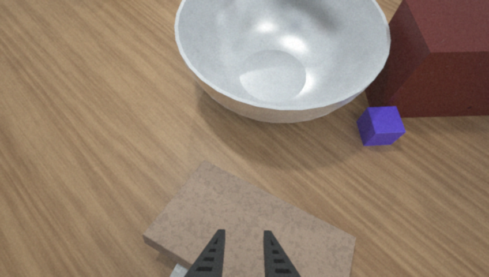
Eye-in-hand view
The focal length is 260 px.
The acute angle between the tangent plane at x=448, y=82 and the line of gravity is 0 deg.
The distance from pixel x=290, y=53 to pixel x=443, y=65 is 155 mm.
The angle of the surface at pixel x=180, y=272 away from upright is 90 deg.
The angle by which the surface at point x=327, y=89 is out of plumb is 51 deg.
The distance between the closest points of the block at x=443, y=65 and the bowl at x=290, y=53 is 7 mm.
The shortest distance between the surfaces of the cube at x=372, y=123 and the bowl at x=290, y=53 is 23 mm.
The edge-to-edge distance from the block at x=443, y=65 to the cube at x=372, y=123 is 3 mm.
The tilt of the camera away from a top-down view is 27 deg.
